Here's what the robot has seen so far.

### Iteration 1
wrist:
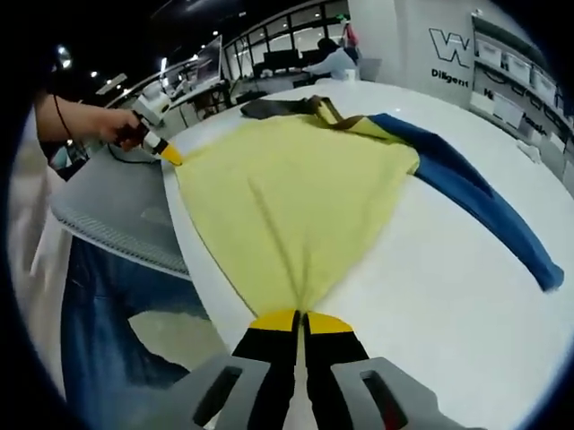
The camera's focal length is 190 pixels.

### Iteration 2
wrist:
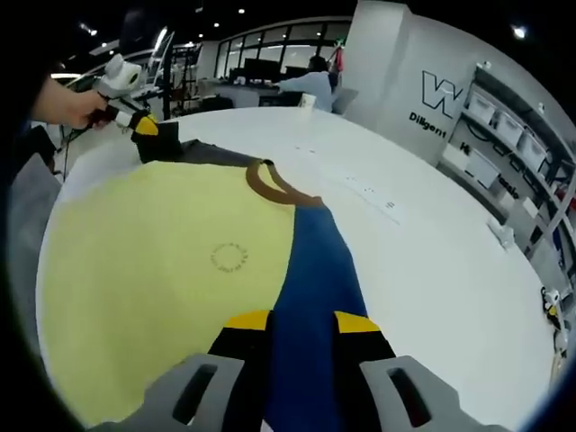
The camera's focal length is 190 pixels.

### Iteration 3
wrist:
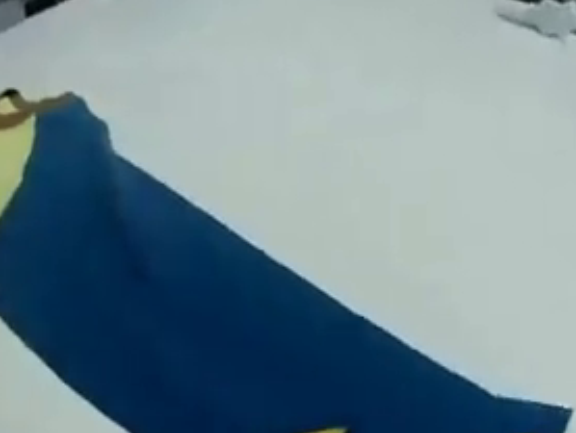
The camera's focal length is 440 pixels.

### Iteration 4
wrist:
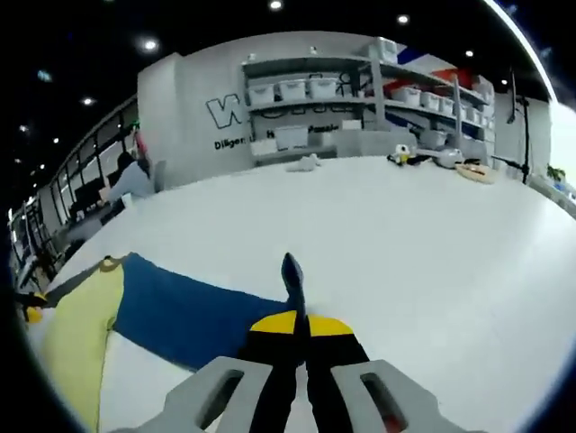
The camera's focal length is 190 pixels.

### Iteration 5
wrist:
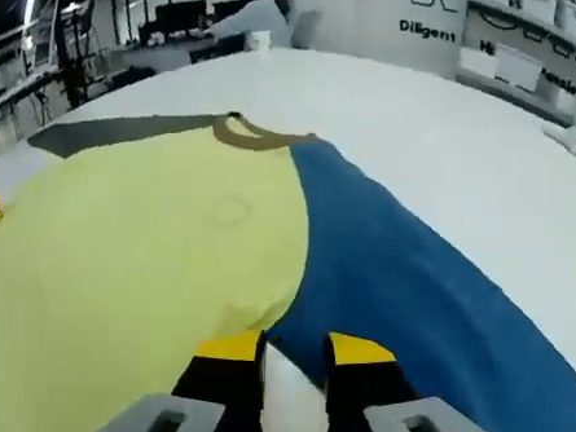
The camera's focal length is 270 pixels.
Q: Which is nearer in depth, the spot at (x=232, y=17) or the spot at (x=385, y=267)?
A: the spot at (x=385, y=267)
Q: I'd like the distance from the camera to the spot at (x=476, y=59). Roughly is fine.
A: about 127 centimeters
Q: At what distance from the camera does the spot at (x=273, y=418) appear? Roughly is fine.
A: about 10 centimeters
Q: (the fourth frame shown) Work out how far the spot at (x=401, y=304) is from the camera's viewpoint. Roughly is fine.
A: about 17 centimeters
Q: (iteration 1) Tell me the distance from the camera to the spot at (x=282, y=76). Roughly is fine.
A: about 188 centimeters
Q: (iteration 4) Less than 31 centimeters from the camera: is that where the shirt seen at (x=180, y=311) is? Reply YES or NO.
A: YES
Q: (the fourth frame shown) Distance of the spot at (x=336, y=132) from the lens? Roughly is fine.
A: about 182 centimeters
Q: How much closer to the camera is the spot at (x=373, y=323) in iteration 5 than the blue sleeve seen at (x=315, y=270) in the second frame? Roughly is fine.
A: 3 centimeters
